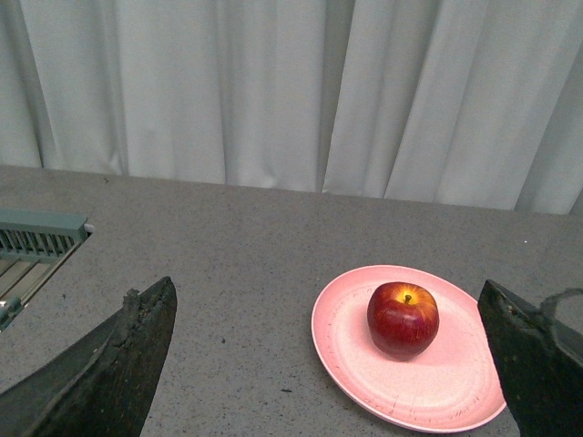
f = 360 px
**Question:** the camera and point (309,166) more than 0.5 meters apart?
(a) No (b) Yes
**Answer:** b

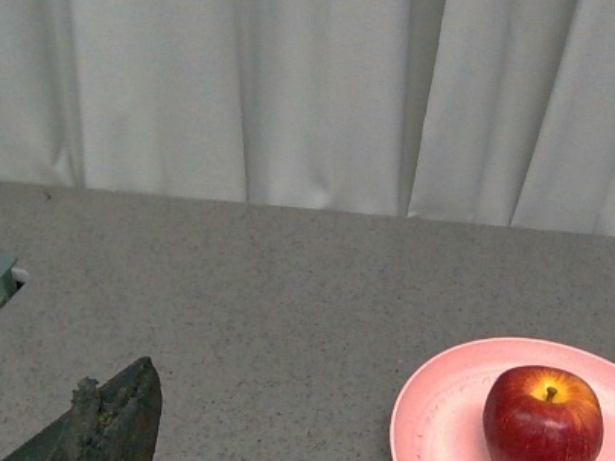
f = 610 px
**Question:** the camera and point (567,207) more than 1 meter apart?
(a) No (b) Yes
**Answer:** a

